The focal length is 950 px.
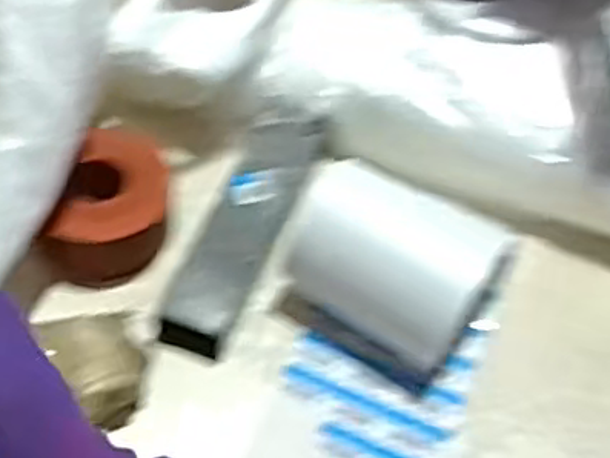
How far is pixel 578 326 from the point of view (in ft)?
2.10

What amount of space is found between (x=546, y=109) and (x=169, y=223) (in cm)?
26.6

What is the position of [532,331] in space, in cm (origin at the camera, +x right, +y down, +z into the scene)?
(14.6, 6.6, 63.5)

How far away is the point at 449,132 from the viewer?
665mm

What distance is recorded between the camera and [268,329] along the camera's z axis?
0.61m

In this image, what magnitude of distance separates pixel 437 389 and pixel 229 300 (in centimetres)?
14.0

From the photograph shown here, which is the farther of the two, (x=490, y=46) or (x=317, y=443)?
(x=490, y=46)

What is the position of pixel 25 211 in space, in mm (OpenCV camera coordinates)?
(-163, -10, 545)

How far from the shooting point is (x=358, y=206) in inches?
23.77

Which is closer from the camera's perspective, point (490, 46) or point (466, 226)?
point (466, 226)

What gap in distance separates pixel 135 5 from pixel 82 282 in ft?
0.71

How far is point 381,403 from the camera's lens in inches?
23.35

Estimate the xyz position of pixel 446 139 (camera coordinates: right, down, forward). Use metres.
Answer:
(0.097, -0.062, 0.666)

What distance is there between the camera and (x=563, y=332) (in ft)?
2.09

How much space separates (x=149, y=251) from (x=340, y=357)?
0.15 m

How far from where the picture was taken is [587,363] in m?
0.63

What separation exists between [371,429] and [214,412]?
3.72 inches

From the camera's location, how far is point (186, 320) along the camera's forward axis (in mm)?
590

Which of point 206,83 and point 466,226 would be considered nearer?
point 466,226

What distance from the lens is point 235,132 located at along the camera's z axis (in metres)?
0.69

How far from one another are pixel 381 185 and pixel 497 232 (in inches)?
2.98
